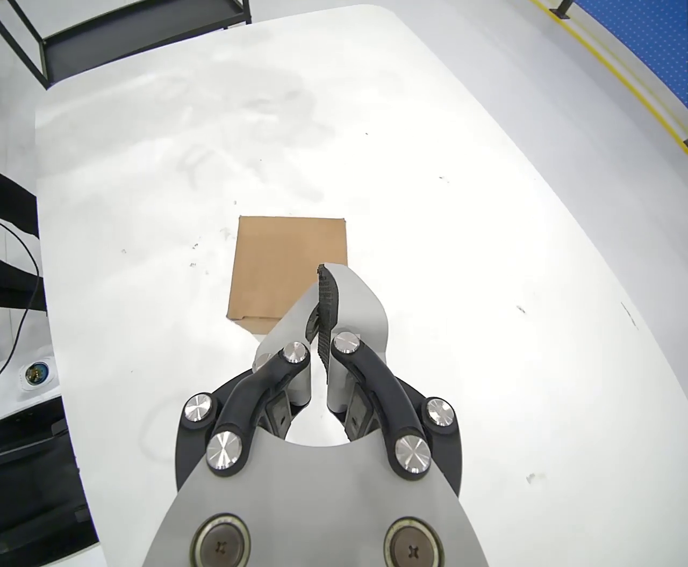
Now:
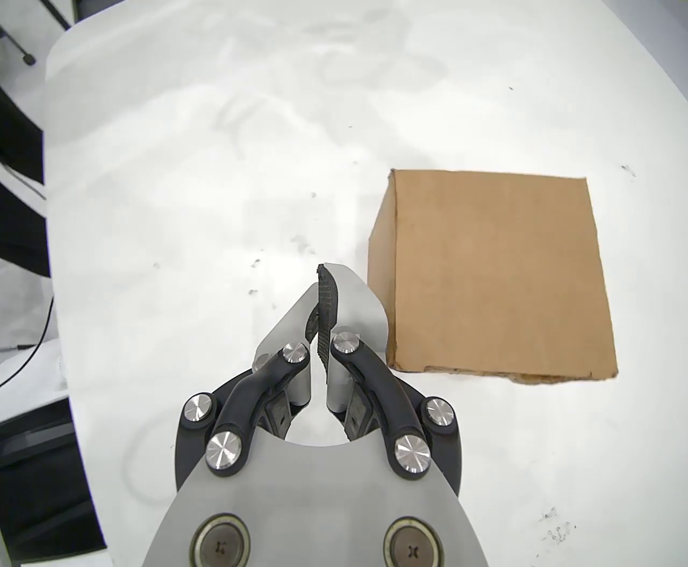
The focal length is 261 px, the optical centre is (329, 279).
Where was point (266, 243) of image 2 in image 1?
[211, 244]
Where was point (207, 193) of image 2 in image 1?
[168, 212]
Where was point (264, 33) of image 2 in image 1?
[213, 104]
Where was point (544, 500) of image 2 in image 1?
hidden
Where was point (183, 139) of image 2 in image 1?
[151, 176]
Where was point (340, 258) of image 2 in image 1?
hidden
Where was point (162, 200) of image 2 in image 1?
[134, 217]
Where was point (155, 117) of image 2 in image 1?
[130, 160]
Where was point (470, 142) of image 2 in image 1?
[351, 179]
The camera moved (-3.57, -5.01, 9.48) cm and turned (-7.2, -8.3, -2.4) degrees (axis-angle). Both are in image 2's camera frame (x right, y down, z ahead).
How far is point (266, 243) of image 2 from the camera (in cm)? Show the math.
Match in image 1: (211, 244)
Lens distortion: small
With the camera's turn undone = (211, 244) rotated by (7.2, 8.3, 2.4) degrees = (254, 209)
Parallax in y = 209 − 243 = -34 px
Pixels from centre = 209 − 279 = -70 px
Depth = (focal length × move down − pixels from centre × move ahead) ÷ parallax = (261 × (-5.01) − (-70) × 9.48) ÷ (-34) = (-1307.61 − (-663.6)) ÷ (-34) = -644.01 ÷ (-34) = 18.9 cm
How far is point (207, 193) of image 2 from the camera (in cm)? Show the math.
Match in image 1: (168, 212)
Lens distortion: small
With the camera's turn undone = (168, 212) rotated by (7.2, 8.3, 2.4) degrees = (214, 176)
Parallax in y = 176 − 193 = -17 px
Pixels from centre = 176 − 279 = -103 px
Depth = (focal length × move down − pixels from centre × move ahead) ÷ parallax = (261 × (-5.01) − (-103) × 9.48) ÷ (-17) = (-1307.61 − (-976.44)) ÷ (-17) = -331.17 ÷ (-17) = 19.5 cm
